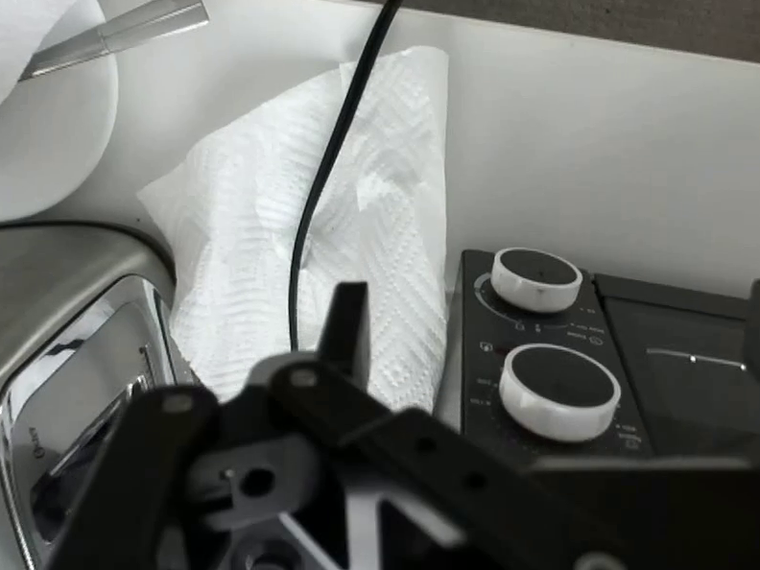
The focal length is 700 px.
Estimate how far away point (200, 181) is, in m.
0.360
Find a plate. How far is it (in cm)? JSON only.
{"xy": [31, 155], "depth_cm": 38.1}
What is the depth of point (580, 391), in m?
0.245
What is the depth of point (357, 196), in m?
0.377
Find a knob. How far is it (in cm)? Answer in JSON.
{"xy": [559, 391], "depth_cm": 24.3}
